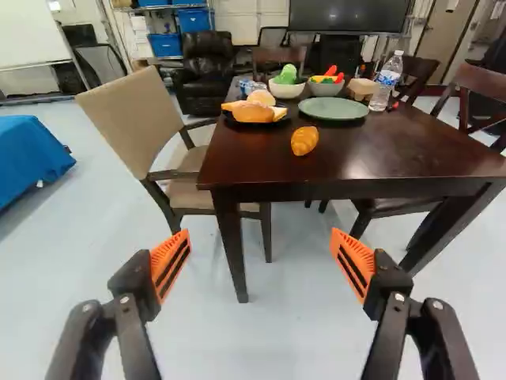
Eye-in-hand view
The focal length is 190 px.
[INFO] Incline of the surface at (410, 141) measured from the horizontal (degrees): 0
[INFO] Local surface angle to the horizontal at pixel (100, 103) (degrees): 82
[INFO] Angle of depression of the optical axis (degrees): 41
